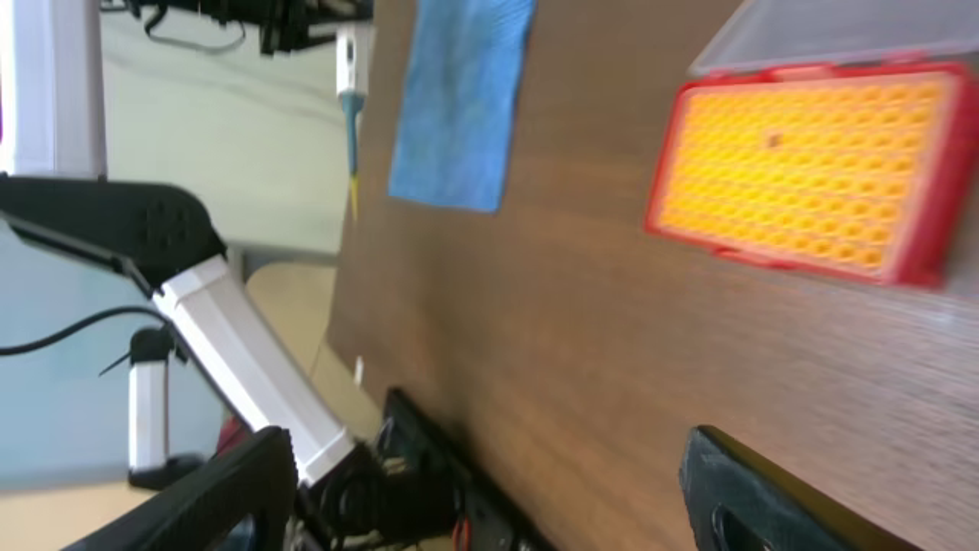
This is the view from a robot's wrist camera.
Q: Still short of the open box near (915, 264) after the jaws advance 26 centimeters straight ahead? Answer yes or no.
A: no
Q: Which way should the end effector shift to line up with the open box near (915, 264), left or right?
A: right
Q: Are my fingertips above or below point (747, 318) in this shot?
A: below
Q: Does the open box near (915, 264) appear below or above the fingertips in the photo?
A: above
